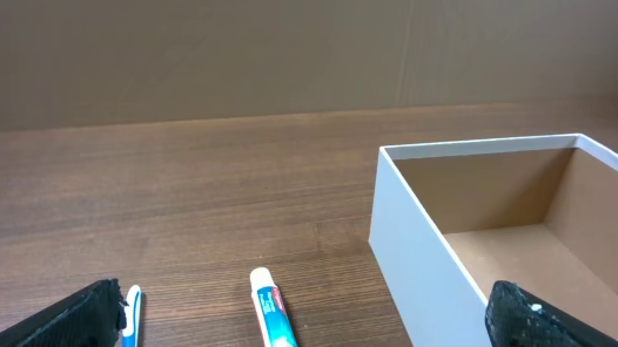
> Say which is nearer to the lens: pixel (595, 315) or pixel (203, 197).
pixel (595, 315)
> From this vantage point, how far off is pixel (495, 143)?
32.6 cm
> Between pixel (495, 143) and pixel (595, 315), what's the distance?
15.1 cm
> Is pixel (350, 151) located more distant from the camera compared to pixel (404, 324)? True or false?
true
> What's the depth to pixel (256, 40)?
55.3 cm
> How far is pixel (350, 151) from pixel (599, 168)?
27.3 cm
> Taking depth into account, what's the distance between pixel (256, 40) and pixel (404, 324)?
43.4 cm
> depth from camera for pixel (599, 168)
31.3 cm
